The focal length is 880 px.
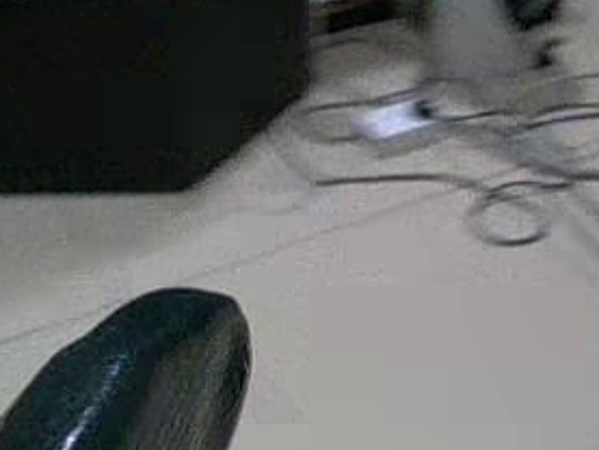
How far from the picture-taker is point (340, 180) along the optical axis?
4.453ft

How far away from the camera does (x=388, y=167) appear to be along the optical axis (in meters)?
1.389

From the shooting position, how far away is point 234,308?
105 mm

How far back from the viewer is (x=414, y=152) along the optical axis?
142.2 centimetres

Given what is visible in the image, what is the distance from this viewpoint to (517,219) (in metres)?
1.272

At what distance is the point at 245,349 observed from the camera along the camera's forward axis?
112 mm

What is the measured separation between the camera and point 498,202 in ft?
4.290

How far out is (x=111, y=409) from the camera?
0.074m
